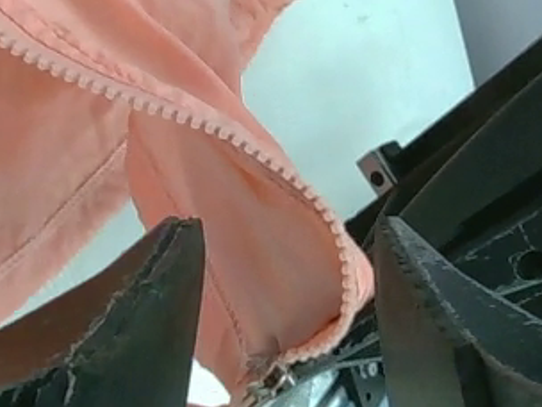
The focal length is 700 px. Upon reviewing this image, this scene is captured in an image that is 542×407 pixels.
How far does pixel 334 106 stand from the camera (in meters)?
0.490

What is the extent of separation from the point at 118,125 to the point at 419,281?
243 millimetres

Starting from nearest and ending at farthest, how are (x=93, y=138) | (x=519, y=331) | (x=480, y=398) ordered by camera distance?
1. (x=480, y=398)
2. (x=519, y=331)
3. (x=93, y=138)

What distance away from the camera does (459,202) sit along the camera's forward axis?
0.193 meters

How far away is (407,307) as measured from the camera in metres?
0.094

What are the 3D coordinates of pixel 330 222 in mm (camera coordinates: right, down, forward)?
(15, 4, 171)

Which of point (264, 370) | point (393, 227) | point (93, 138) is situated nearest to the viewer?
point (393, 227)

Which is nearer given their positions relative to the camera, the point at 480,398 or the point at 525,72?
the point at 480,398

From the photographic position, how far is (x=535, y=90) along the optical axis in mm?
186

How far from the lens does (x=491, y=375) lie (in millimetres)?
69

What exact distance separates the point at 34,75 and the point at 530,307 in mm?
208

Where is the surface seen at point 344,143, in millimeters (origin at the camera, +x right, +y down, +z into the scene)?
(53, -43, 498)

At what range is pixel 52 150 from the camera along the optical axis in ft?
0.963

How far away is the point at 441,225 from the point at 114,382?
136mm

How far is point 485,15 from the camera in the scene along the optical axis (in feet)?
2.329

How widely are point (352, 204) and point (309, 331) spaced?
1.052 ft

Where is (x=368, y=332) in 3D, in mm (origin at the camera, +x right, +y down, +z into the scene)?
(27, 36, 198)

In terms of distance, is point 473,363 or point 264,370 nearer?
point 473,363

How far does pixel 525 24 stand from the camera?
695 millimetres

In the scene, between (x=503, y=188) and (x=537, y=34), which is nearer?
(x=503, y=188)

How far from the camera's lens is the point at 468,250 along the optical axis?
19.1 cm

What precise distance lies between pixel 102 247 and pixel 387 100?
1.014 feet
